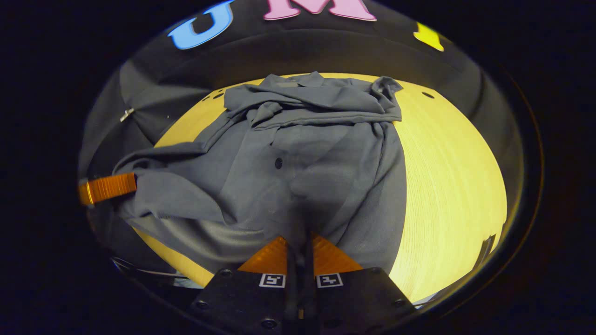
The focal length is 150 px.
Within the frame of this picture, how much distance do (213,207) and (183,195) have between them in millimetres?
44

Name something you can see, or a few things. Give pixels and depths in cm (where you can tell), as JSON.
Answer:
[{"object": "shirt", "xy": [316, 158], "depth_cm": 19.9}, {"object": "table", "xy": [456, 177]}]

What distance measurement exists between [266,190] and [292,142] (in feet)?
0.315

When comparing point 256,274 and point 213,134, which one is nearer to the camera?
point 256,274

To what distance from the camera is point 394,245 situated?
0.362ft

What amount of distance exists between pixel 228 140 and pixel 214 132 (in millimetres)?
48

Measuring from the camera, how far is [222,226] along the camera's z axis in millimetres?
140

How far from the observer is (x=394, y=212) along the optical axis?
0.440 feet

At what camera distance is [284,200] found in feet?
0.539

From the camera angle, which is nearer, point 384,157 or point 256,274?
point 256,274

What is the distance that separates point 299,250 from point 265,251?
0.033 meters

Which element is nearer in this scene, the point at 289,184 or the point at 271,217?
the point at 271,217

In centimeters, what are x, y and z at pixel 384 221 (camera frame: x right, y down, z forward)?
(8.9, 5.9, 12.9)

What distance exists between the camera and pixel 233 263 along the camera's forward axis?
111 mm

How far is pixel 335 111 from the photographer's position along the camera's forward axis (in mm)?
244

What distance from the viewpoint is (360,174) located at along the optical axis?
173 millimetres

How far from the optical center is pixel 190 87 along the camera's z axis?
1.592 feet

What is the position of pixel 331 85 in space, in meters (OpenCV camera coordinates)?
(0.097, -0.289, 0.370)
